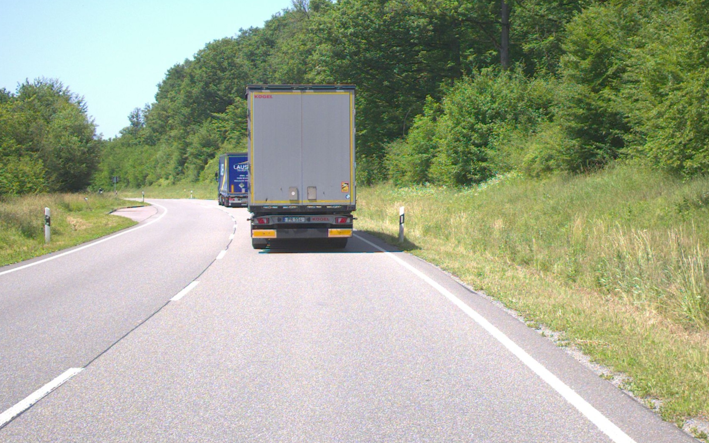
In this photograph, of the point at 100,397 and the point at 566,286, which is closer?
the point at 100,397

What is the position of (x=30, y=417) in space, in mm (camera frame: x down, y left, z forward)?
(1321, 2190, 9845)

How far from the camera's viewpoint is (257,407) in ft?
33.8

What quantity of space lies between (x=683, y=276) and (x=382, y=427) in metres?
10.3

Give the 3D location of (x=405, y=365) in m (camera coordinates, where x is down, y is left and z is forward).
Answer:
(1.25, -0.45, 12.67)

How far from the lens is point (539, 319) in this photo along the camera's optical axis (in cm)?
1697

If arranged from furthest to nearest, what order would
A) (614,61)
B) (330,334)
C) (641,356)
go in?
(614,61), (330,334), (641,356)

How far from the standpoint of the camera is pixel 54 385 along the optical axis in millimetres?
11520

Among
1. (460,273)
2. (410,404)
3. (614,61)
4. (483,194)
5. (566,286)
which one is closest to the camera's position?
(410,404)

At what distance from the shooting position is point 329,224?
35.0 m

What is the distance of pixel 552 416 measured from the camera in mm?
9801

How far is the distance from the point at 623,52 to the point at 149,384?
39.3 meters

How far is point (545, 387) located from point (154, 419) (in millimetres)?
3175

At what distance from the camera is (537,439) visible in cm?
891

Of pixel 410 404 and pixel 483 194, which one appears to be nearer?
pixel 410 404

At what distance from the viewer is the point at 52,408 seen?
33.7ft

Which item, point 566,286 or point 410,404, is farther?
point 566,286

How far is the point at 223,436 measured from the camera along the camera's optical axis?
30.0 feet

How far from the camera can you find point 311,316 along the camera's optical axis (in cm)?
1751

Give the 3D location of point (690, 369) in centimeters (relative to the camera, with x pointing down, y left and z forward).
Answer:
(126, -287, 1235)

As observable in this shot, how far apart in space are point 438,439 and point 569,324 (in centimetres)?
730

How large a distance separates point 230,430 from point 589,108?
39.4m

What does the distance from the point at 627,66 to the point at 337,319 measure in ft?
104
